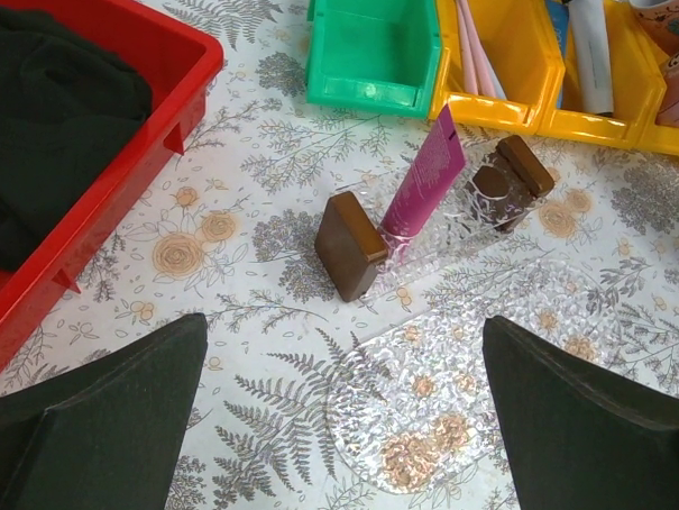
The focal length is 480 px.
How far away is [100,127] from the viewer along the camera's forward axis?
1.025ft

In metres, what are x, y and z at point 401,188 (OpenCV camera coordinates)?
(0.044, -0.047, 0.341)

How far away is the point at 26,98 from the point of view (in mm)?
345

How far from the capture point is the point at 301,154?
0.458m

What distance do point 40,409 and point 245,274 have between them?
0.317 meters

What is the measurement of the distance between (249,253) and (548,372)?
326 mm

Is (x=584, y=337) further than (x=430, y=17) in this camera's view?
No

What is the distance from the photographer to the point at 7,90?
1.150ft

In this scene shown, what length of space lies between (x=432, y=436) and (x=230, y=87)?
14.61 inches

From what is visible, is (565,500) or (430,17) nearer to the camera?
(565,500)

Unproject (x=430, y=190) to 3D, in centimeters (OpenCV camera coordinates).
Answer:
(5.9, -4.1, 31.0)

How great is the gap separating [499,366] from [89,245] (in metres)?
0.318

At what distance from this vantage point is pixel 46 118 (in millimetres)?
345

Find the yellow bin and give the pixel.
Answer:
[593,124]

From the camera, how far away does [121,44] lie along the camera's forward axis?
1.385 ft

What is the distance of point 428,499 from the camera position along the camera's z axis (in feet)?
1.115

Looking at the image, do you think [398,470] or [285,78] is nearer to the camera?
[398,470]

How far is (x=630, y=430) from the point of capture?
0.070 m
